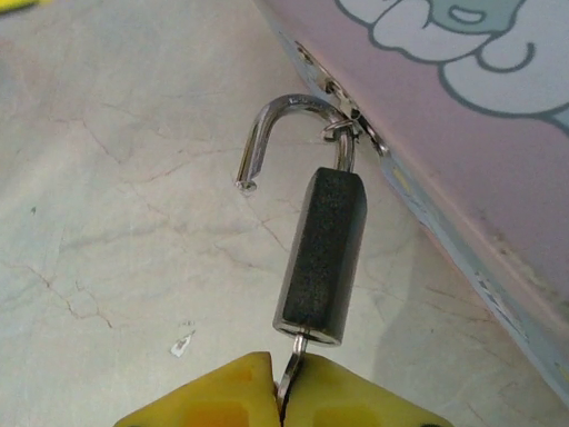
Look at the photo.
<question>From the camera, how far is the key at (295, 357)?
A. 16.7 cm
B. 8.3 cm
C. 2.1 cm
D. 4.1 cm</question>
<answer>B.</answer>
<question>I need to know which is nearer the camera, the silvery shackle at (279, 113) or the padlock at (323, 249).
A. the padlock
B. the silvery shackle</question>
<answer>A.</answer>
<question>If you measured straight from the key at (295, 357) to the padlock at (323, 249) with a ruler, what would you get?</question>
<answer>2.2 cm.</answer>
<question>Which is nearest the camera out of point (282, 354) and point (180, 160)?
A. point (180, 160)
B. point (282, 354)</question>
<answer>B.</answer>
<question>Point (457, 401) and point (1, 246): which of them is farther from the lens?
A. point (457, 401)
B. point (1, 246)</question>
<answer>B.</answer>
